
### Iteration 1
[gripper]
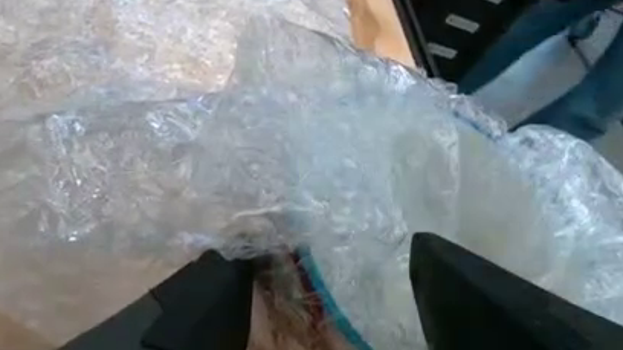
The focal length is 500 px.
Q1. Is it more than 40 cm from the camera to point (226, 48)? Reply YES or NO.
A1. NO

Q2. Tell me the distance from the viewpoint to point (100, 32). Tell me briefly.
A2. The range from the camera to point (100, 32) is 22.0 cm.

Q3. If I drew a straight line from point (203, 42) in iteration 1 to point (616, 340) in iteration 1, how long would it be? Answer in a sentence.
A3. The 3D distance between point (203, 42) in iteration 1 and point (616, 340) in iteration 1 comes to 22.4 cm.


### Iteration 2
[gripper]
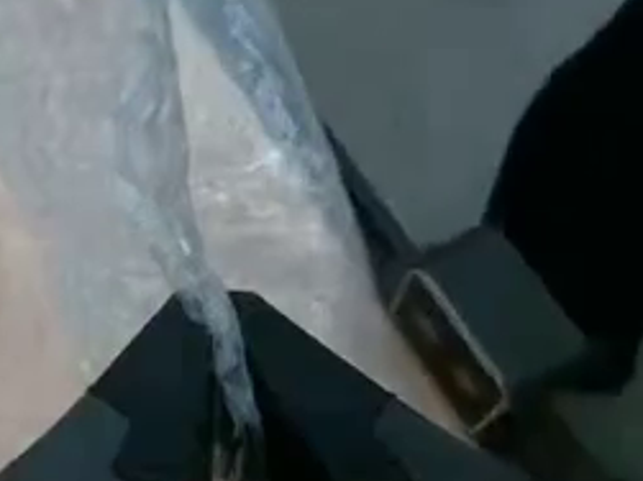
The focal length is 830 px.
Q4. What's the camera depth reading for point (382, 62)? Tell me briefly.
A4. The camera is separated from point (382, 62) by 117.3 cm.

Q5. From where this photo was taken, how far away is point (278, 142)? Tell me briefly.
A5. The photo places point (278, 142) at a depth of 31.2 cm.

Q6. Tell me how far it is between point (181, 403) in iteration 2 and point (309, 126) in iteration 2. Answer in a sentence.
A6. The direct distance between point (181, 403) in iteration 2 and point (309, 126) in iteration 2 works out to 25.0 cm.

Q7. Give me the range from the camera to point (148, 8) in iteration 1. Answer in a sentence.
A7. The distance between the lens and point (148, 8) in iteration 1 is 24.3 cm.

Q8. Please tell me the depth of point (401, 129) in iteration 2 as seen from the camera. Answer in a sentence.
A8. Point (401, 129) in iteration 2 appears at a camera distance of 113.0 cm.

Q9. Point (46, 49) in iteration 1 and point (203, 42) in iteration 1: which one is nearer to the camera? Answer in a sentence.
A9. Between point (203, 42) in iteration 1 and point (46, 49) in iteration 1, the nearer to the camera turns out to be point (46, 49) in iteration 1.

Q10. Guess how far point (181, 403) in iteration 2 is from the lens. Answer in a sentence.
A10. From the look of it, point (181, 403) in iteration 2 is 7.3 cm from the camera.

